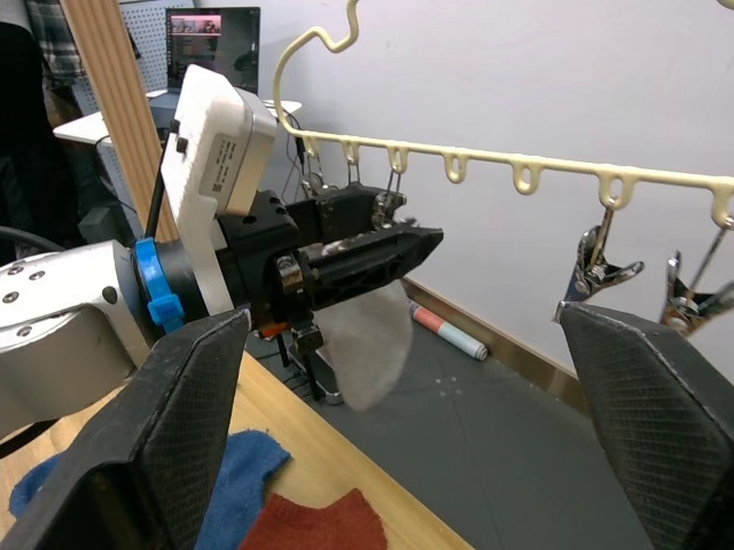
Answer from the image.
distance from camera to point 315,293?
A. 34.2 centimetres B. 10.8 centimetres C. 19.2 centimetres
Answer: C
Roughly how far is point 61,289 from point 315,293 in the actual scene?
A. 9.5 centimetres B. 5.9 centimetres
Answer: A
Next: point 630,337 or point 61,289, which is closer to the camera?
A. point 61,289 B. point 630,337
Answer: B
is point 229,252 closer than 10 centimetres to the camera
A. Yes B. No
Answer: B
Camera distance of point 213,448?
A. 5.4 centimetres B. 8.0 centimetres C. 11.9 centimetres D. 17.6 centimetres
Answer: B
What's the depth of point 635,503 in this frame?
A. 2.1 centimetres B. 7.6 centimetres C. 4.0 centimetres D. 14.6 centimetres
Answer: B
camera to point 131,258 distance pls
A. 85.4 centimetres B. 18.2 centimetres C. 39.4 centimetres D. 8.4 centimetres
Answer: B
